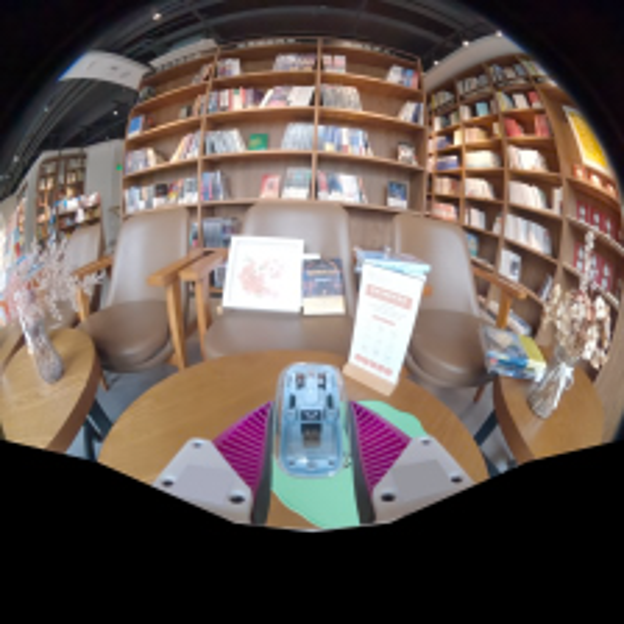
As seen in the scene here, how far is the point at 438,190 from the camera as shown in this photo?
2944mm

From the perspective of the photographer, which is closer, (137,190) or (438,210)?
(137,190)

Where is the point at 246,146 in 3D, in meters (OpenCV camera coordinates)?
(-0.553, -1.387, 1.651)

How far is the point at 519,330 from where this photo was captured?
1504 mm

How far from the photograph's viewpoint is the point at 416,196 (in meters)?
1.752

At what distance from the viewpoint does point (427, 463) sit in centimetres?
7.6

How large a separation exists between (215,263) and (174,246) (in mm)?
312

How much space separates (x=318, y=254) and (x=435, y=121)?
3498mm

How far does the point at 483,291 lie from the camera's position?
2.383 meters

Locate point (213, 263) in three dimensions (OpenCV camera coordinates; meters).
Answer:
(-0.349, -0.169, 0.799)

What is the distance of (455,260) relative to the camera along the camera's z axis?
1012 millimetres

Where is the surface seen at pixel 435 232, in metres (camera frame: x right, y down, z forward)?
(0.582, -0.370, 1.002)

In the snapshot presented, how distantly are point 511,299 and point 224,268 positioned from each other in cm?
187.6

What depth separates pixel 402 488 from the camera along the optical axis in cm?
6.4

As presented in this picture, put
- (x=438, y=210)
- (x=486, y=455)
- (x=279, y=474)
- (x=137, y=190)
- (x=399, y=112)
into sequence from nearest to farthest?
1. (x=279, y=474)
2. (x=486, y=455)
3. (x=399, y=112)
4. (x=137, y=190)
5. (x=438, y=210)

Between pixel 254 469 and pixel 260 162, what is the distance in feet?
7.102

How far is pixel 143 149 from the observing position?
1.347 m

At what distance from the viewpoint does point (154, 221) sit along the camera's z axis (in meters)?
0.923

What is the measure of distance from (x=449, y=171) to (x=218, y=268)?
307.2cm

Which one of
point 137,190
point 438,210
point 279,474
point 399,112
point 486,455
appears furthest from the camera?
point 438,210

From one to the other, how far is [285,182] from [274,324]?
1296 mm

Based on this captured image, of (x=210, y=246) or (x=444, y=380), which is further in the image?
(x=210, y=246)

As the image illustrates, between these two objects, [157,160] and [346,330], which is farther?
[157,160]
